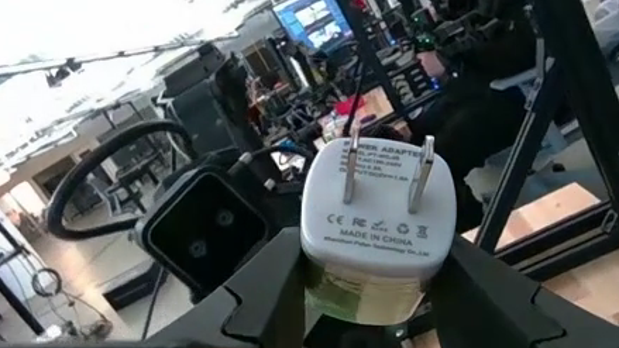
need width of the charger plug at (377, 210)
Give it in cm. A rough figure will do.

~3 cm

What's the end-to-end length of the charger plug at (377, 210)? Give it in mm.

~43 mm

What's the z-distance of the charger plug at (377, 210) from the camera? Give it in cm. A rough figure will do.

~9 cm

